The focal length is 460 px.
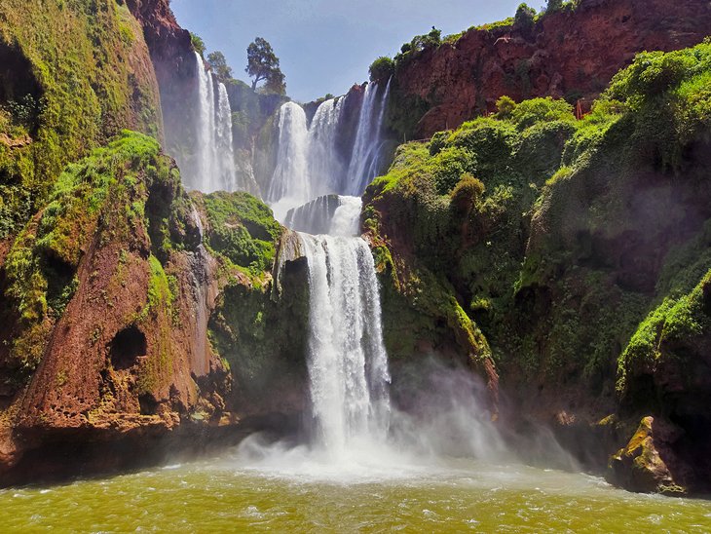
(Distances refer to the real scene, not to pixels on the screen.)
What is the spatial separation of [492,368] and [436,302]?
12.7 ft

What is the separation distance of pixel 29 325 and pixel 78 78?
10.7m

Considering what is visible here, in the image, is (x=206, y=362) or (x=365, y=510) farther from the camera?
(x=206, y=362)

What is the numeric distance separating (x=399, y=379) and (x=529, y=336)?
237 inches

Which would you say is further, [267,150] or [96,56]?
[267,150]

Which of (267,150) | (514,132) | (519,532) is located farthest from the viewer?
(267,150)

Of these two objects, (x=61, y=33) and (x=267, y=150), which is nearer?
(x=61, y=33)

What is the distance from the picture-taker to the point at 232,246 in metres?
20.7

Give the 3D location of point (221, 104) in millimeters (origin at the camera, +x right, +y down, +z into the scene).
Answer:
(-13400, -16226, 45844)

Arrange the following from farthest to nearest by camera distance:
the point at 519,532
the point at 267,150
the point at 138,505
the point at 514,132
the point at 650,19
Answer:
the point at 267,150
the point at 650,19
the point at 514,132
the point at 138,505
the point at 519,532

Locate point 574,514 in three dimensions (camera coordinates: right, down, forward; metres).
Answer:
(4.79, 5.41, 10.03)

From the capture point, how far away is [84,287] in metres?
13.9

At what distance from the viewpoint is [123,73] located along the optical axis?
2311 centimetres

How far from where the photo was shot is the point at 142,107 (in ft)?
84.6

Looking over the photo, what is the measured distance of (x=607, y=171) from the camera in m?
18.1

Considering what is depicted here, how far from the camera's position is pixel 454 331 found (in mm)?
21047

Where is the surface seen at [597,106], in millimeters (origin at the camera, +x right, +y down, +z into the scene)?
(11663, -7720, 22078)

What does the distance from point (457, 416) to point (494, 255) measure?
7.69 meters

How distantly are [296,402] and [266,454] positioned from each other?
2459 mm

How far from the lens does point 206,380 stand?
1748 centimetres

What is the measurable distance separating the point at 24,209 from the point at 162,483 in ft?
30.0

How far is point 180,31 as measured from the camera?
41.7 m

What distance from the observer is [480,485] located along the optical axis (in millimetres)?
13172
